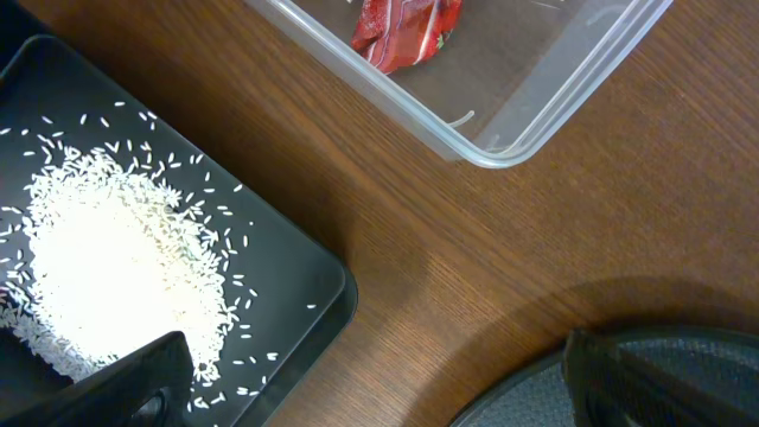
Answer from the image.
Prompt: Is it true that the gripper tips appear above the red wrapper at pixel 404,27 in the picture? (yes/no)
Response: No.

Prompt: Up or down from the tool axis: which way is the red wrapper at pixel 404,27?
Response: It's up in the gripper's frame.

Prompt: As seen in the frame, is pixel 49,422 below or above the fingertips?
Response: In the frame, pixel 49,422 is below the fingertips.

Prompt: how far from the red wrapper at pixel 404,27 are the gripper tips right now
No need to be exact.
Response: It's 0.18 metres.

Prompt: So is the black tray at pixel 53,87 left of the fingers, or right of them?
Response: Left, I think.

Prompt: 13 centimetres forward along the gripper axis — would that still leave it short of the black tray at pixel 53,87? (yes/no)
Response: Yes

